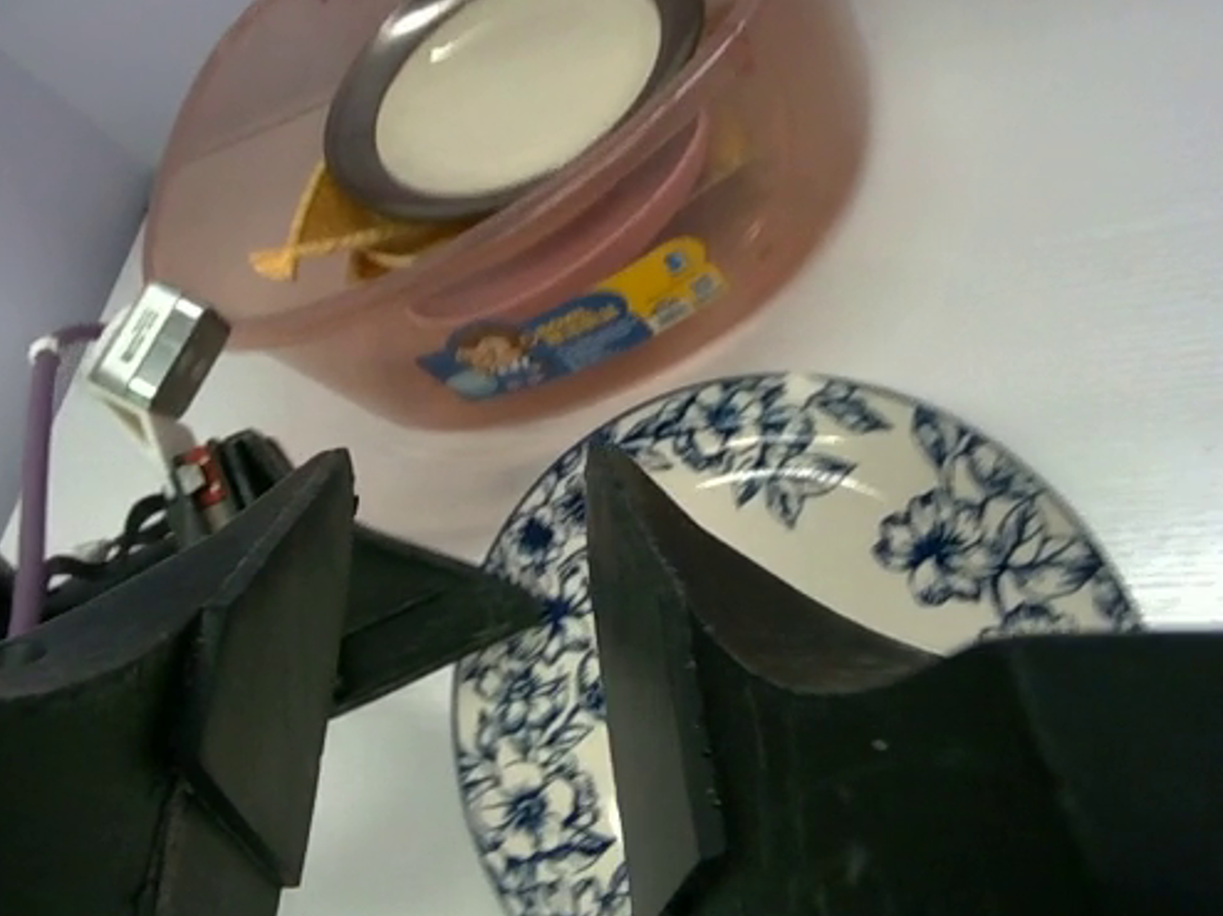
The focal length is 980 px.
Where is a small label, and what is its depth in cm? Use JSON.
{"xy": [573, 325], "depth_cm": 43.5}
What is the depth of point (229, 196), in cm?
61.2
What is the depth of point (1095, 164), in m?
0.415
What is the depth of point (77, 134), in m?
1.002
